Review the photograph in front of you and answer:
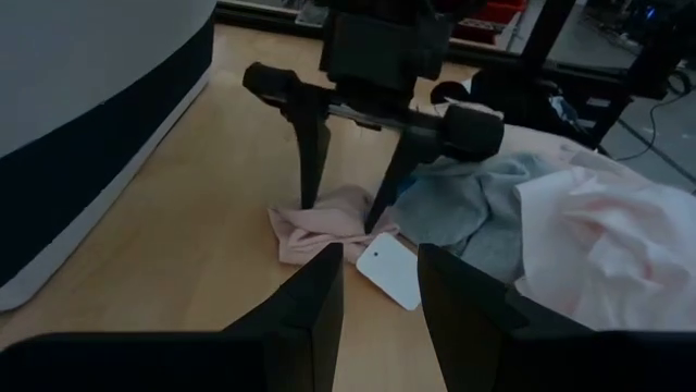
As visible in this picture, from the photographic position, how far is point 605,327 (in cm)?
18.1

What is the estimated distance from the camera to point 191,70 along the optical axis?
1.163ft

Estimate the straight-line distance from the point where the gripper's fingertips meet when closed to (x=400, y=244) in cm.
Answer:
14.7

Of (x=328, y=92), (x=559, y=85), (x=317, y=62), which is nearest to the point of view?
(x=328, y=92)

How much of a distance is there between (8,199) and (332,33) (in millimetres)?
186

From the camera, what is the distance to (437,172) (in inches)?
11.22

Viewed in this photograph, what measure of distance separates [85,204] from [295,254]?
0.455 feet

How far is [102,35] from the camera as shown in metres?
0.190

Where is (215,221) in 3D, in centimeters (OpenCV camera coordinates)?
(-10.1, 1.6, 26.2)

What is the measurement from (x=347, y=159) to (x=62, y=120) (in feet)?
0.735

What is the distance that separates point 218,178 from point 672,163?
303.3 cm

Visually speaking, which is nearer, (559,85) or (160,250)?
(160,250)

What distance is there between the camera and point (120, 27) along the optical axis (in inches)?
7.96

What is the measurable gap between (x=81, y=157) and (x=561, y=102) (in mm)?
562

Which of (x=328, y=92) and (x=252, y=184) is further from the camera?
(x=252, y=184)

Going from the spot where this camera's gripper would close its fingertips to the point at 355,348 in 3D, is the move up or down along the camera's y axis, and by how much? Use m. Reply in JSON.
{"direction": "down", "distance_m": 0.067}

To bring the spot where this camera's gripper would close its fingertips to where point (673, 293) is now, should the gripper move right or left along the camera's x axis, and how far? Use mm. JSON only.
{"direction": "right", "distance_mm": 142}

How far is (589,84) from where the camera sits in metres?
0.654

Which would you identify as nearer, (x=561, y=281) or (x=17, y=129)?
(x=17, y=129)

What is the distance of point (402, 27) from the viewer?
0.196 metres

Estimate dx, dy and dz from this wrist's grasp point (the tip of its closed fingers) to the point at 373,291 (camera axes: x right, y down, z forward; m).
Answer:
(0.005, 0.042, 0.126)

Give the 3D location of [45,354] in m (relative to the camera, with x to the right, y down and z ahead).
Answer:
(-0.031, 0.016, 0.035)

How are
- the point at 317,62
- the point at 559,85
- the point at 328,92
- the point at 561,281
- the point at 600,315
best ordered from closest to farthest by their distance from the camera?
the point at 600,315 < the point at 561,281 < the point at 328,92 < the point at 317,62 < the point at 559,85

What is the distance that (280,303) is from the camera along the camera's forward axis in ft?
0.221

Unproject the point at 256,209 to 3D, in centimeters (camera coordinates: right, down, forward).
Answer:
(-7.5, 0.8, 27.8)

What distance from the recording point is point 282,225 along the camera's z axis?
0.864 feet

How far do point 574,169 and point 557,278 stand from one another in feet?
0.266
